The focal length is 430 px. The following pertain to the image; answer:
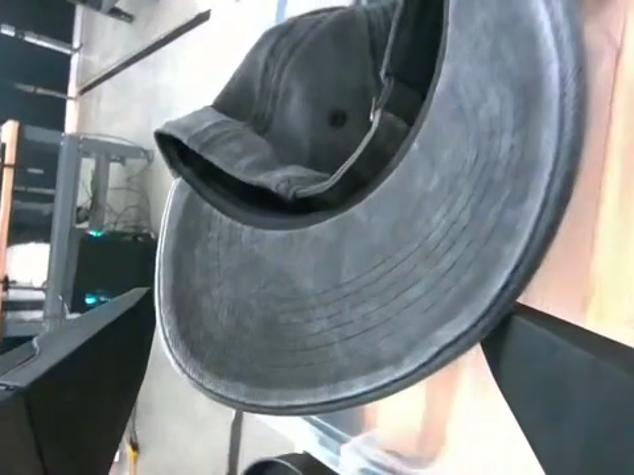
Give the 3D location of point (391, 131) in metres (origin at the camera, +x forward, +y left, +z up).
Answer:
(0.164, -0.028, 0.040)

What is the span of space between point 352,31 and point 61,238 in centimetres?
257.8

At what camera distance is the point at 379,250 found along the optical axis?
115 mm

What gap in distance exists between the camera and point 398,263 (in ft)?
0.366

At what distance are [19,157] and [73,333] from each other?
2.737 m

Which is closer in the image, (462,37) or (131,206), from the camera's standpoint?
(462,37)

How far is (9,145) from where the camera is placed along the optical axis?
2134 millimetres

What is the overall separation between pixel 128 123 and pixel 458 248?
3.145 meters

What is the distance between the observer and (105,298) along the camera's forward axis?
2391mm

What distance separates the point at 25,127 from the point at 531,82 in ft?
9.085

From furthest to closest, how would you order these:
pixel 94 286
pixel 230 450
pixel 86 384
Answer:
pixel 94 286 > pixel 230 450 > pixel 86 384

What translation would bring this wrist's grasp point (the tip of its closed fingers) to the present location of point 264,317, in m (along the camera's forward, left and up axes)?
(0.022, 0.020, -0.005)

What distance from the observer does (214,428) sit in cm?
199.0

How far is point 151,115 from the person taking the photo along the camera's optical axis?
8.451 ft

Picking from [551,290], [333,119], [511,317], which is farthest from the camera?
[551,290]

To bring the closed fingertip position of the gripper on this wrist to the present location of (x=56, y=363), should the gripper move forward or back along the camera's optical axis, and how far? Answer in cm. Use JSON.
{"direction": "back", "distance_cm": 4.4}

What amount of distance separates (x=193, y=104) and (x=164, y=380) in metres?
1.549

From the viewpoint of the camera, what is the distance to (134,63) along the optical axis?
2.834 m

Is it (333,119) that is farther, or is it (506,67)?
(333,119)

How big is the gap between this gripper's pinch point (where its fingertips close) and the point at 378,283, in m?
0.015

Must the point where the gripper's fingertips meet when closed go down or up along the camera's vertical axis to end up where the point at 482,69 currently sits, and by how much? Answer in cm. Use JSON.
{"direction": "up", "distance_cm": 6.1}

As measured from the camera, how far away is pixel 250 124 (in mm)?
209

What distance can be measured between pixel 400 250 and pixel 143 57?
122.06 inches

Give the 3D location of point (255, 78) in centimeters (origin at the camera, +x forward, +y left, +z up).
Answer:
(21.4, 3.1, 8.0)

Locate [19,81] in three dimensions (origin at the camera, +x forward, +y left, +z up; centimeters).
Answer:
(341.4, 249.8, 131.3)

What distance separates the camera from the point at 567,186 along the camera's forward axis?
93 mm
